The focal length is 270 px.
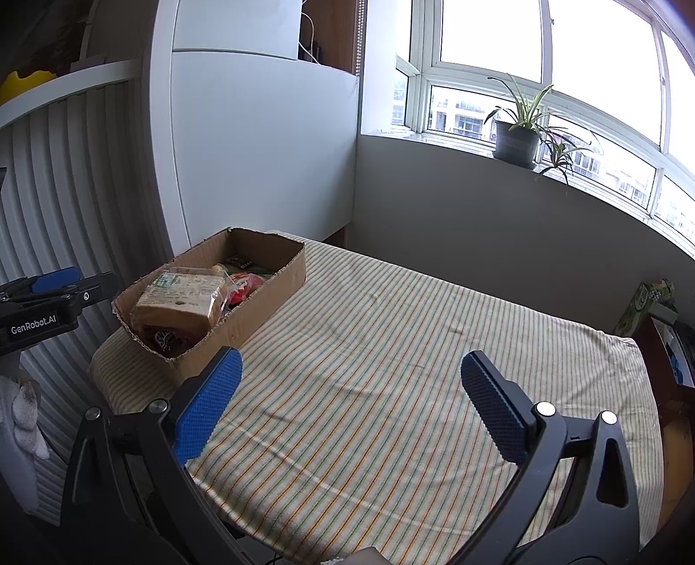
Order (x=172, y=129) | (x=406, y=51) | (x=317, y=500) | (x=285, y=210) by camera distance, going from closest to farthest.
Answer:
1. (x=317, y=500)
2. (x=172, y=129)
3. (x=285, y=210)
4. (x=406, y=51)

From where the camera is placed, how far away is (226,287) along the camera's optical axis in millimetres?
299

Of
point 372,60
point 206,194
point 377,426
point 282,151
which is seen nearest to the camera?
point 377,426

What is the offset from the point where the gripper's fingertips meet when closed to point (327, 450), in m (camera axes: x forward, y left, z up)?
(0.070, 0.021, -0.119)

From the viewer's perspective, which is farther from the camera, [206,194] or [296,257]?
[206,194]

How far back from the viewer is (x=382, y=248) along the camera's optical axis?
94.0cm

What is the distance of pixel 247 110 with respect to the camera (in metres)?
0.405

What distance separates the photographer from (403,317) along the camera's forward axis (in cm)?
35.7

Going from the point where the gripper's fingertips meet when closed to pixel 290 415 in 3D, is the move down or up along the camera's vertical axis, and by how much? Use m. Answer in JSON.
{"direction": "down", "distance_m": 0.098}

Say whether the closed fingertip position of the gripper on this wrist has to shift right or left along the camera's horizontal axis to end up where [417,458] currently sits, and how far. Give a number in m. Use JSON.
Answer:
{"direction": "right", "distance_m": 0.060}

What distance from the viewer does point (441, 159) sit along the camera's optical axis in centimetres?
70.6

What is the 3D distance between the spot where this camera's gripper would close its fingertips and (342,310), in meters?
0.235

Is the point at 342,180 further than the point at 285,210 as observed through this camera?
Yes

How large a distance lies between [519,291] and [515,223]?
23.4 centimetres

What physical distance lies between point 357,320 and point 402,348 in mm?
72

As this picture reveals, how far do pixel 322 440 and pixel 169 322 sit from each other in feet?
0.665

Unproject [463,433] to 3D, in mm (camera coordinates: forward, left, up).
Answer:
(212, -112, -156)

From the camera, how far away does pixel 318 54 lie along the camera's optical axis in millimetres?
636

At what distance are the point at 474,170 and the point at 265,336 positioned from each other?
2.295 feet

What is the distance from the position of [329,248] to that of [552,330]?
1.381ft

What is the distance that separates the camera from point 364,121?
77.5 cm

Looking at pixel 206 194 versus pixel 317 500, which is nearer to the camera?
pixel 317 500

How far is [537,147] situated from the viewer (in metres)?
0.576

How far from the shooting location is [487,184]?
674mm

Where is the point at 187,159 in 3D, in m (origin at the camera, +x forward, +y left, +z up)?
(0.341, 0.257, 0.184)

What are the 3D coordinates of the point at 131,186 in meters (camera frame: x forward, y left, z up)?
(0.347, 0.399, 0.161)

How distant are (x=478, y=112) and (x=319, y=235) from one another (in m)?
1.176
